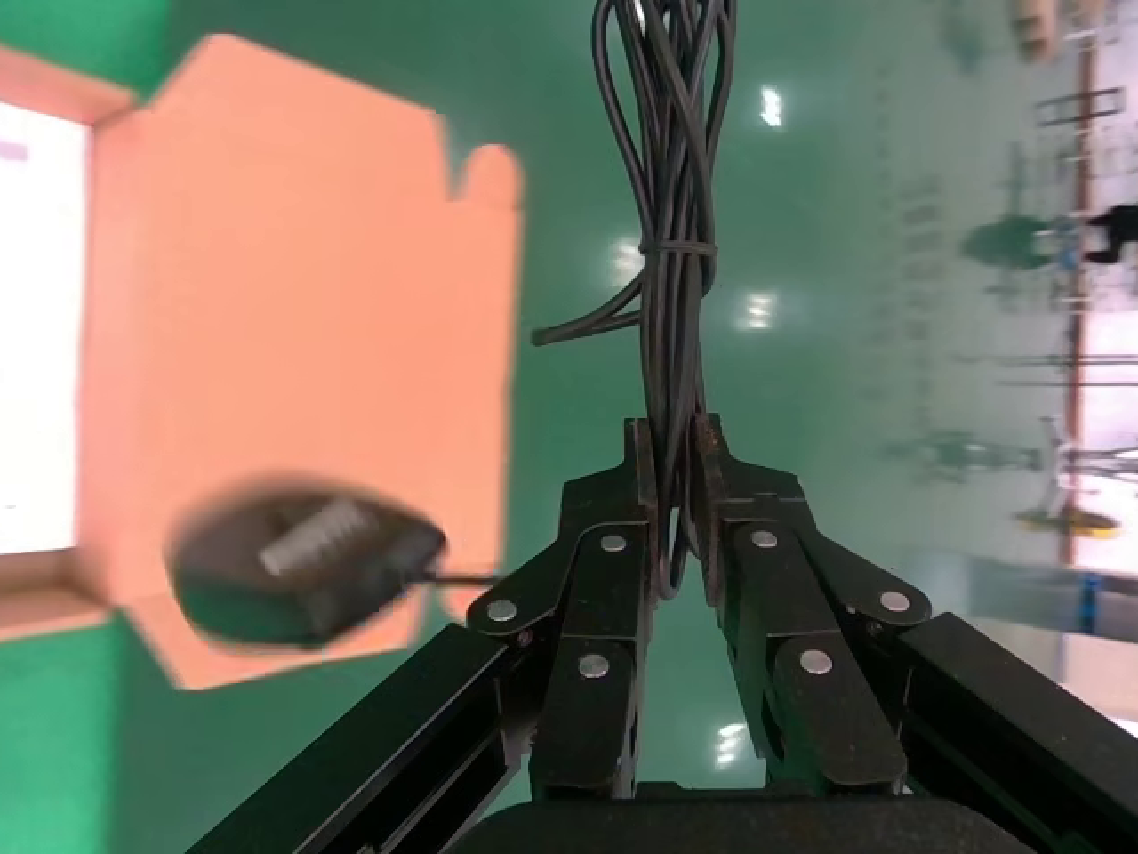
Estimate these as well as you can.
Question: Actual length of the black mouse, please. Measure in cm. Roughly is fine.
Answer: 16 cm

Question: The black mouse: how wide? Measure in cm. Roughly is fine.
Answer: 10 cm

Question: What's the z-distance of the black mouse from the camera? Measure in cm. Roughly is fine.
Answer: 43 cm

